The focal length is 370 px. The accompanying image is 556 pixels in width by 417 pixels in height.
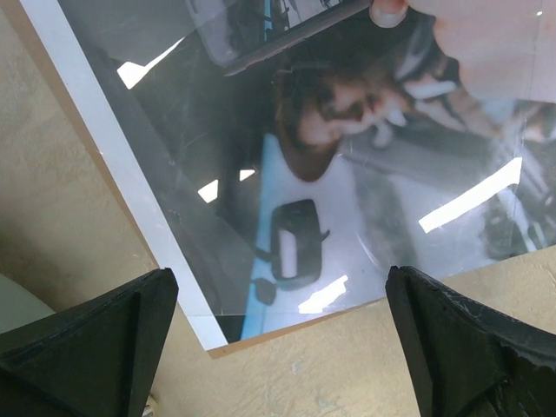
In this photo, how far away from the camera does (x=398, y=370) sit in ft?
0.806

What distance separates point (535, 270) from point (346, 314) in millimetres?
119

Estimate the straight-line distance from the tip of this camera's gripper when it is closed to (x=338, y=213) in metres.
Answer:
0.073

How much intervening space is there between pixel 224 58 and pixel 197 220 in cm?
8.9

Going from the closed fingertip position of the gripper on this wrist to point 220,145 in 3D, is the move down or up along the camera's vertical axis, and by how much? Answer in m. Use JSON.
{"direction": "up", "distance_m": 0.060}

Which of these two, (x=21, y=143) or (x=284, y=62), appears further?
(x=21, y=143)

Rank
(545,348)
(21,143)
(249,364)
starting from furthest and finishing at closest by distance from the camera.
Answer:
(249,364) → (21,143) → (545,348)

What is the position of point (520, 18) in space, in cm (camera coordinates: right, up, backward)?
(11.8, 9.2, -17.2)

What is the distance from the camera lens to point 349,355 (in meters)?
0.244

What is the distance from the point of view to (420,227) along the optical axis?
0.209 m

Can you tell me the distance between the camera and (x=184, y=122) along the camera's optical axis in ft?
0.658

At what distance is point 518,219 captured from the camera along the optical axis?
202 mm

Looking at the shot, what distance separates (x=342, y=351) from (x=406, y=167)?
128 mm

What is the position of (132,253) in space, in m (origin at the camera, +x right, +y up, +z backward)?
(-0.087, -0.027, -0.229)

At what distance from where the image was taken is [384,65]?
0.184 metres

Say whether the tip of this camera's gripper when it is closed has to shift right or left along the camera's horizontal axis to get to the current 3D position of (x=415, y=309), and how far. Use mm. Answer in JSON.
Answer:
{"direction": "right", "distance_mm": 44}

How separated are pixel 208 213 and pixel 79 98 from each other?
0.089m

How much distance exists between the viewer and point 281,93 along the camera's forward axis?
192 millimetres

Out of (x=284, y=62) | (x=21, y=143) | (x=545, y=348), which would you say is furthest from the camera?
(x=21, y=143)

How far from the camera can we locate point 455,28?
0.176 metres

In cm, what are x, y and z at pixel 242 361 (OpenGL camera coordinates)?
(-2.3, -10.3, -25.1)

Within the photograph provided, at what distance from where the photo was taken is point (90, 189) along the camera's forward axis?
0.218 meters

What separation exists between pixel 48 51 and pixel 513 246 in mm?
273

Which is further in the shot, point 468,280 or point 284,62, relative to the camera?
point 468,280

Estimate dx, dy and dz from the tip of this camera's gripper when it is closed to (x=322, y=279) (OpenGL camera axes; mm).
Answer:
(25, -16, -75)

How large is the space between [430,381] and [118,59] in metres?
0.198

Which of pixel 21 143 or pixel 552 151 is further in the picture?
pixel 21 143
